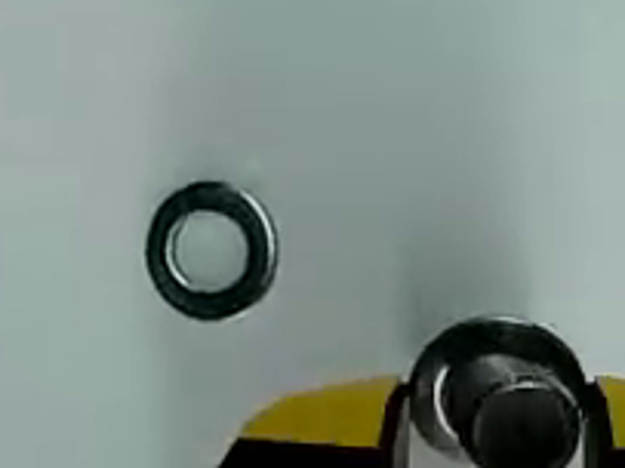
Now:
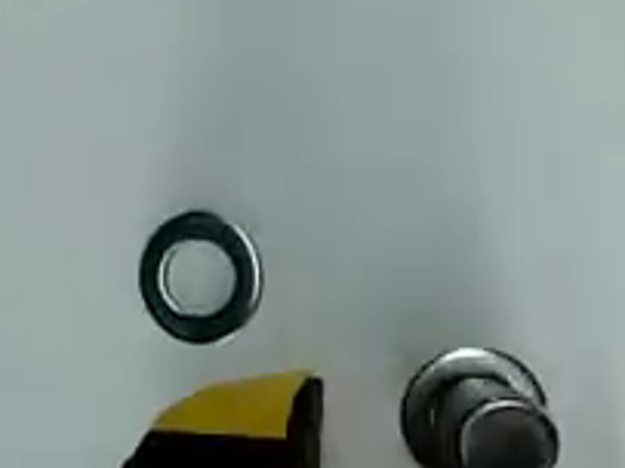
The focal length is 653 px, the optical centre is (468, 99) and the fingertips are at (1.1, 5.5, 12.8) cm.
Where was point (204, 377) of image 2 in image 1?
[210, 354]
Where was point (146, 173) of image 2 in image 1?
[152, 141]
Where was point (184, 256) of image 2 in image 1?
[194, 228]
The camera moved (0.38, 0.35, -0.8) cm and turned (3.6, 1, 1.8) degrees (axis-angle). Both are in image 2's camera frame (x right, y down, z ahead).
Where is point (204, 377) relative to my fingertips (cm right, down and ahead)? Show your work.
Same point in image 1: (210, 354)
Lens distortion: too large to triangulate
Estimated depth ≈ 15.6 cm
Right of the camera ≈ -7.2 cm
Down from the camera ≈ 7.6 cm
Offset = (right, down, depth) − fingertips = (-7.2, 7.6, 15.6) − (1.1, 5.5, 12.8) = (-8.3, 2.1, 2.8) cm
Would the fingertips close on that exact spot? no
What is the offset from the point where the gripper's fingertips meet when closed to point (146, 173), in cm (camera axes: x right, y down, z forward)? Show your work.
Same point in image 1: (152, 141)
Lens distortion: too large to triangulate
Estimated depth ≈ 17.4 cm
Right of the camera ≈ -9.5 cm
Down from the camera ≈ 2.2 cm
Offset = (right, down, depth) − fingertips = (-9.5, 2.2, 17.4) − (1.1, 5.5, 12.8) = (-10.6, -3.3, 4.6) cm
Would the fingertips close on that exact spot? no
